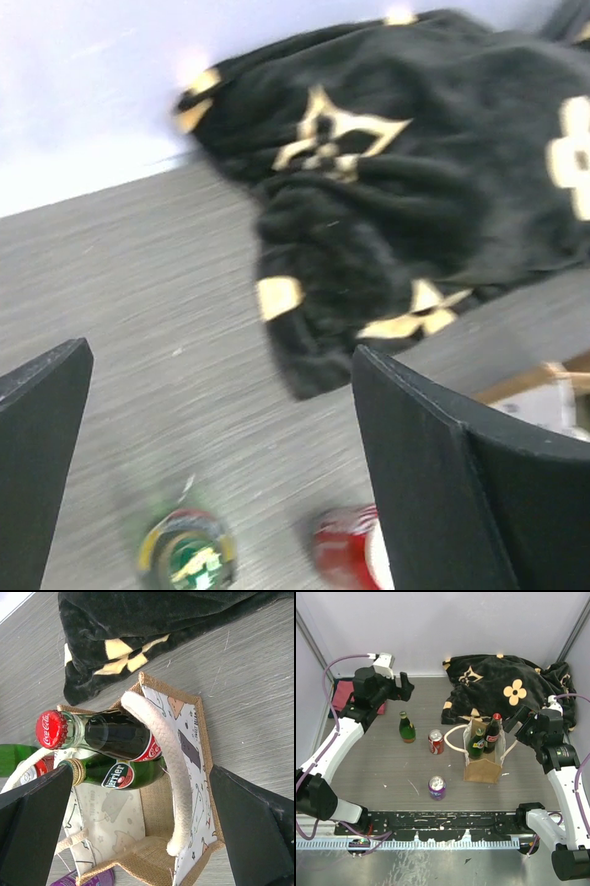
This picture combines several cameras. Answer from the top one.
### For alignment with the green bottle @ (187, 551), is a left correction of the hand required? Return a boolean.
True

